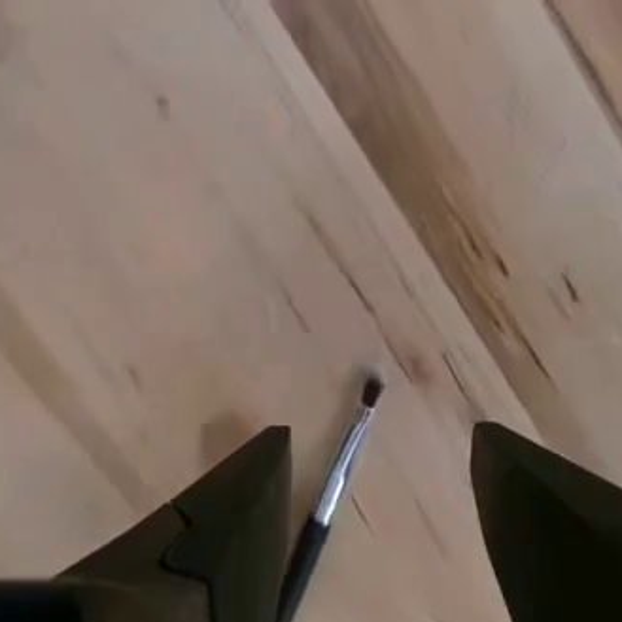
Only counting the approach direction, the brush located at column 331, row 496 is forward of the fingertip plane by 2.9 centimetres.
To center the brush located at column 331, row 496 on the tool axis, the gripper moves 1.1 centimetres left and 3.1 centimetres down.
